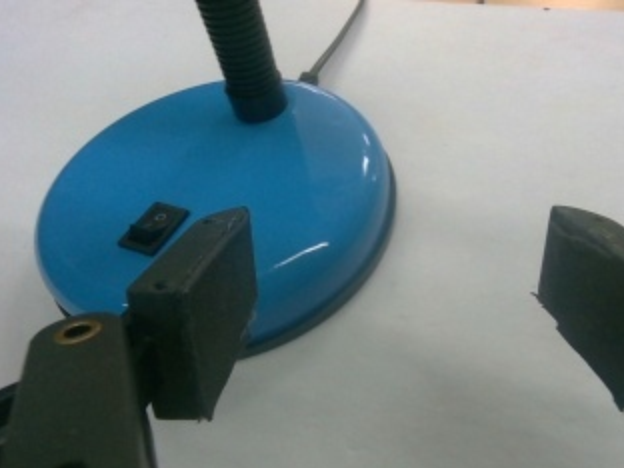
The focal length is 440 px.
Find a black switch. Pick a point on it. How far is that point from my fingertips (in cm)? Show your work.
Where the fingertips would meet: pixel (401, 265), depth ≈ 11.2 cm
Black switch: pixel (149, 235), depth ≈ 14.5 cm
Forward = object depth - fingertip depth = 14.5 - 11.2 = 3.3 cm
Right of the fingertips ≈ -8.2 cm
Down from the fingertips ≈ -0.8 cm
Distance = √(forward² + right² + down²) = √(3.3² + (-8.2)² + (-0.8)²) = 8.9 cm
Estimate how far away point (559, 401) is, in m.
0.128
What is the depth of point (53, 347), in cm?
6.2
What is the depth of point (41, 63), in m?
0.287
